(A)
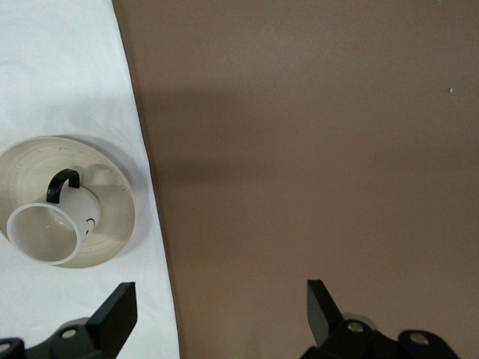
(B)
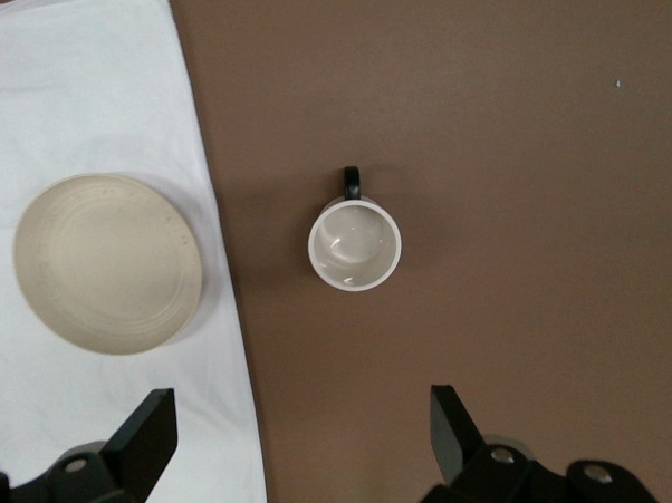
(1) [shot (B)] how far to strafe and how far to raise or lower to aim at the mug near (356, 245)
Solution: Right: 0.044 meters, up: 0.007 meters.
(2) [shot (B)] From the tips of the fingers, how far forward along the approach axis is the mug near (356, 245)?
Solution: 0.367 meters.
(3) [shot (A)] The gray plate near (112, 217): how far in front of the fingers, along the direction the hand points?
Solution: 0.317 meters.
